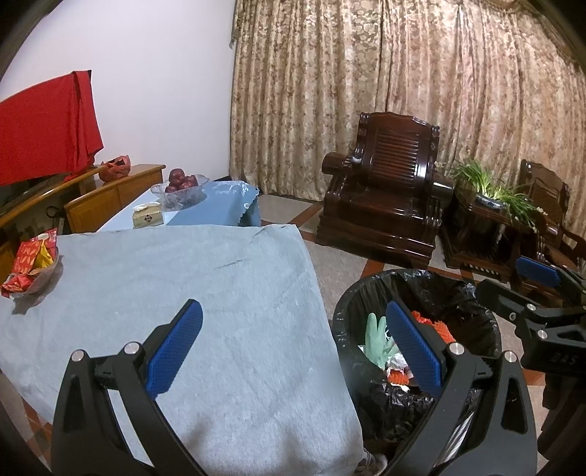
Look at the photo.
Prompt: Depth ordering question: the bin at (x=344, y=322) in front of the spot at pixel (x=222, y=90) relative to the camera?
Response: Yes.

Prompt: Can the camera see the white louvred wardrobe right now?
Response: No.

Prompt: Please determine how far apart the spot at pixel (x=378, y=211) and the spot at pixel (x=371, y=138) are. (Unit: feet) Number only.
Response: 2.6

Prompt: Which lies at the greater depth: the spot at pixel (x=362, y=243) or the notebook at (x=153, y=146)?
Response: No notebook in this image.

